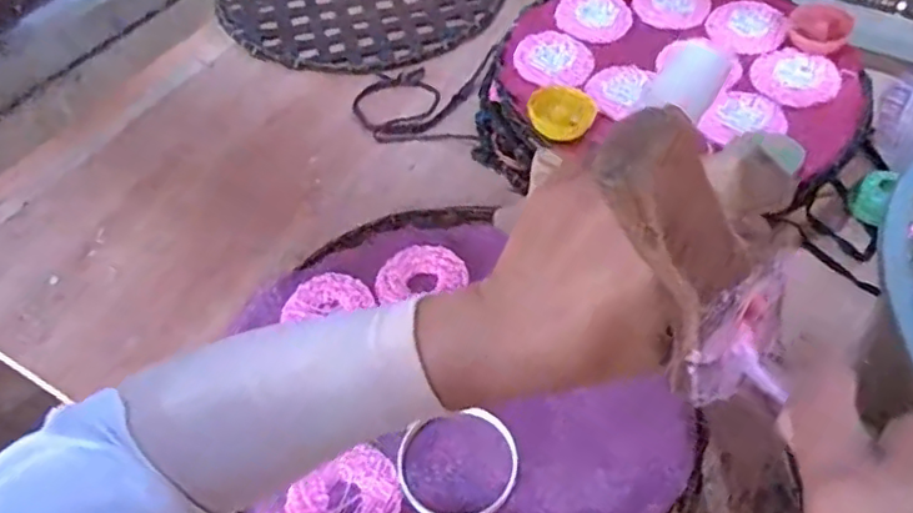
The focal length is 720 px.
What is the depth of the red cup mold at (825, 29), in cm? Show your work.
Edges: (787, 28), (853, 28)
Physical span ~ 6.6 cm
Span in the image = 853 - 787 = 66 px
Distance from the camera = focal length * physical span / span in the image = 720 * 6.6 / 66 = 72.0 cm
